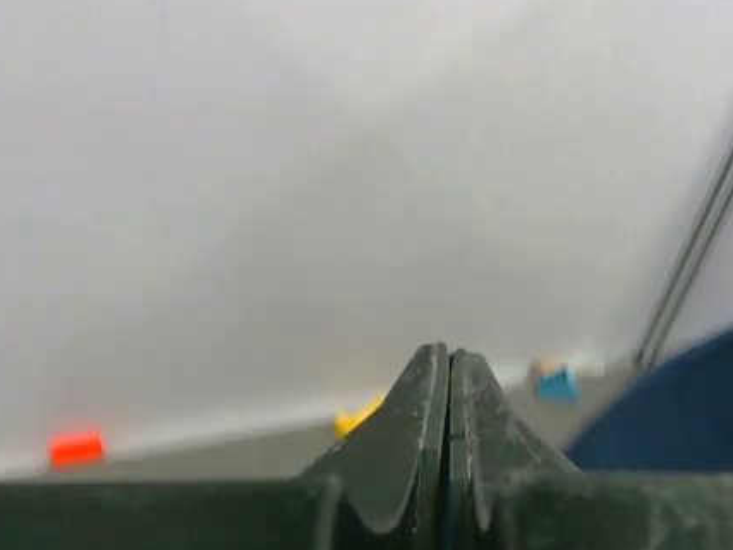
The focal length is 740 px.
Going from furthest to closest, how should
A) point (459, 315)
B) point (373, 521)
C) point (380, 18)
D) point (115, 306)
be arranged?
point (459, 315), point (115, 306), point (380, 18), point (373, 521)

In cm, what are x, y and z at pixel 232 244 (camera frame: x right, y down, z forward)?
(-13.5, -3.1, 78.9)

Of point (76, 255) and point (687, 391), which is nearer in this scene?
point (687, 391)

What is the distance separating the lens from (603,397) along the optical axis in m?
1.082

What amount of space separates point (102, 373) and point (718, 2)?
32.22 inches

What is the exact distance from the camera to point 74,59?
633 mm

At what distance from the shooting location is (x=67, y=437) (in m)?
0.848

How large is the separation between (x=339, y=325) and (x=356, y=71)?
313mm

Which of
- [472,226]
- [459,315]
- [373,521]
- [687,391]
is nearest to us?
[373,521]

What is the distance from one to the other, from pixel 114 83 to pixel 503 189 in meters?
0.443

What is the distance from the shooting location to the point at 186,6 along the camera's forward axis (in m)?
0.638

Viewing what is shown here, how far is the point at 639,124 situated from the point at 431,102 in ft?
0.997

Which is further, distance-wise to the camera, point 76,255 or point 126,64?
point 76,255

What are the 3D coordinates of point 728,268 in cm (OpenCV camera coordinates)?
(52.6, -0.8, 102.1)

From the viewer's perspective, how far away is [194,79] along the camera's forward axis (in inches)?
26.69

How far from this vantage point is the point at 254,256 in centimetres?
80.5

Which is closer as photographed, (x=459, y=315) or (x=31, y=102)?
(x=31, y=102)

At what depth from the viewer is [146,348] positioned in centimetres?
82.0

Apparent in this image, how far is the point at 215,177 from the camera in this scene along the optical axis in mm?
738

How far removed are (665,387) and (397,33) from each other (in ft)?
2.011

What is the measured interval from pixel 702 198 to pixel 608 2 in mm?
381

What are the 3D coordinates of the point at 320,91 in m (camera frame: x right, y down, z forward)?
(-0.043, -0.177, 0.725)

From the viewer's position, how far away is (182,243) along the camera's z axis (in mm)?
765
